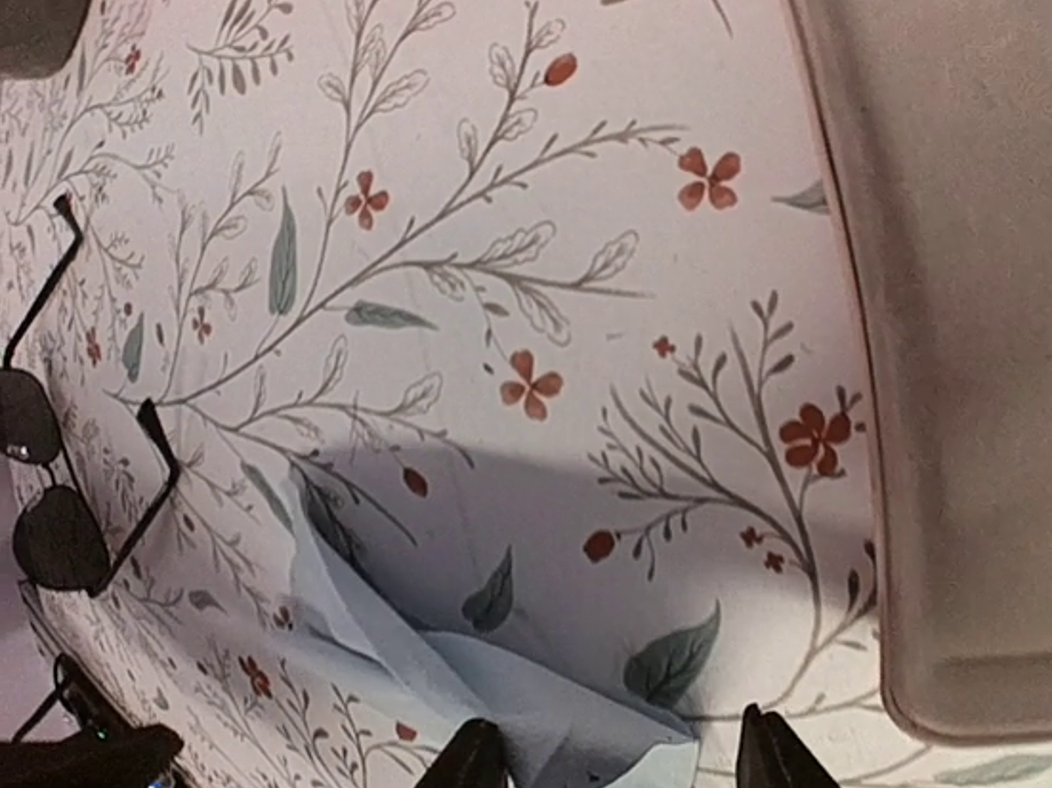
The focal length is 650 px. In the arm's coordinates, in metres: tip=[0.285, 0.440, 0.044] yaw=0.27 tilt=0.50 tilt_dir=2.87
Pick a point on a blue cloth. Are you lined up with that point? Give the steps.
Blue cloth: pixel (577, 741)
Spot straight below the gripper: (700, 634)
Gap right in the image ≈ -0.025 m
Gap up in the image ≈ -0.029 m
Image right, in the arm's axes = (cos(yaw), sin(yaw)) = (cos(0.27), sin(0.27)) = (0.964, 0.267)
Image up, in the arm's axes = (-sin(yaw), cos(yaw)) = (-0.267, 0.964)
Move = gap right × image right + gap up × image up = -0.025 × (0.964, 0.267) + (-0.029) × (-0.267, 0.964) = (-0.016, -0.035) m
Goal = tip + move = (0.285, 0.440) + (-0.016, -0.035) = (0.269, 0.405) m
Distance to move = √((-0.016)² + (-0.035)²) = 0.038 m
Lined up (within 0.02 m)? 0.038 ≥ 0.02, so no
